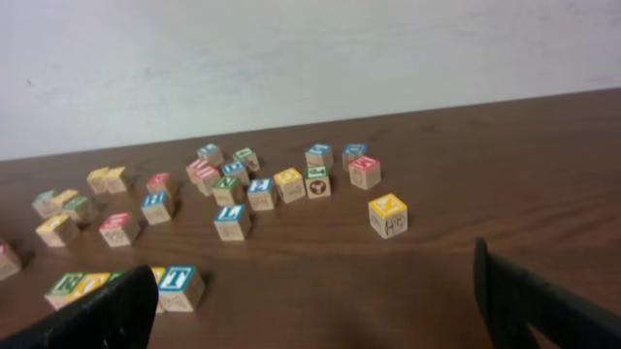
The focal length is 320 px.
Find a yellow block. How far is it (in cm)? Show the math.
Position in the image: (386, 205)
Endpoints: (375, 210), (399, 200)
Size in pixels = √((399 − 375)² + (210 − 200)²) = 26 px
Actual size ≈ 2.9 cm
Depth = focal length × actual size ÷ size in pixels = 320 × 2.9 ÷ 26 = 35.7 cm
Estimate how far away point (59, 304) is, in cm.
30.5
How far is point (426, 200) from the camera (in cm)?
37.3
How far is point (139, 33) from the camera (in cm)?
57.6
